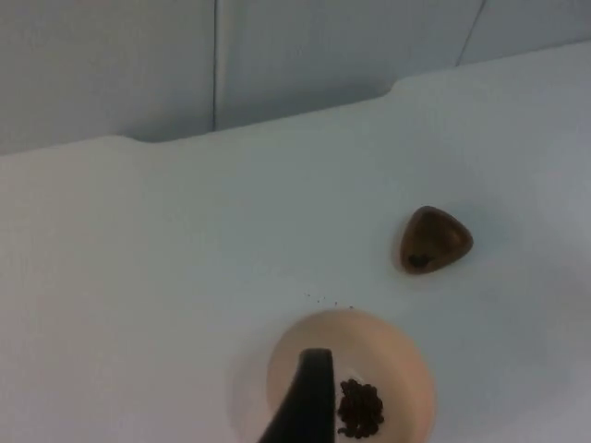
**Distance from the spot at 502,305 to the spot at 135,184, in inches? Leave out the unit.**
17.4

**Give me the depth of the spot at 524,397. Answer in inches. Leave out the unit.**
22.4

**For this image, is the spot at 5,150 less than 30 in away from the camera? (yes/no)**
yes

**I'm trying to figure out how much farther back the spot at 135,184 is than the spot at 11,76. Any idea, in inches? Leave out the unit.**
3.4

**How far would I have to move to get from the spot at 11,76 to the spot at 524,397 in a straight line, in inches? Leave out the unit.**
23.9

